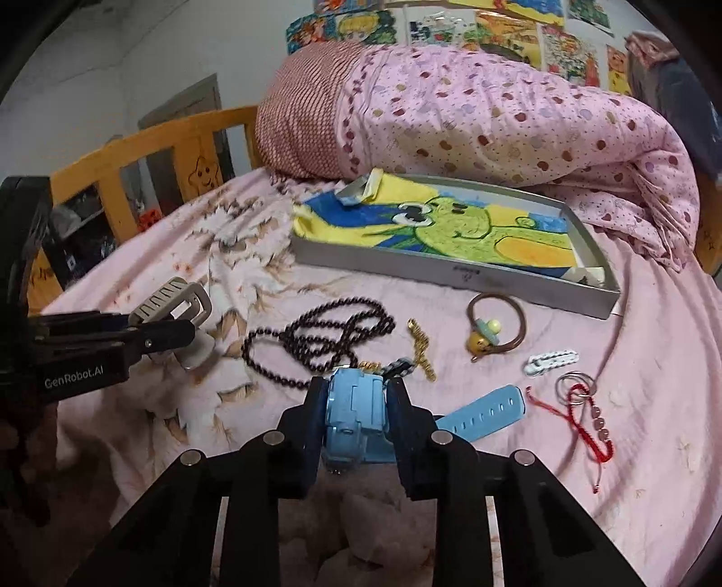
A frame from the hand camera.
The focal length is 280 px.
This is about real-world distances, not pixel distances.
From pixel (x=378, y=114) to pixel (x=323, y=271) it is 298 millimetres.
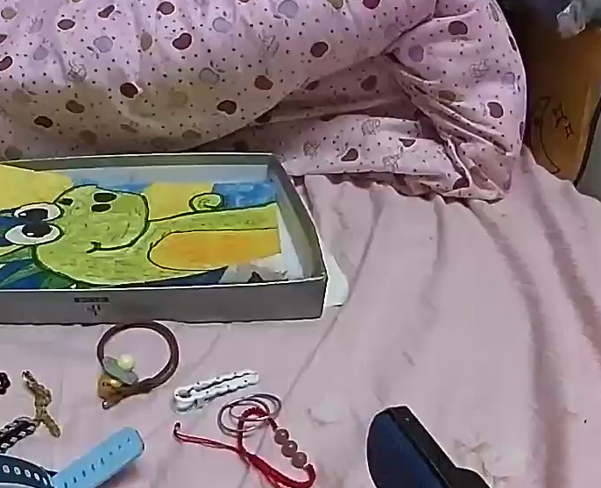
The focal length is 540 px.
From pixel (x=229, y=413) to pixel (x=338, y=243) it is 221 millimetres.
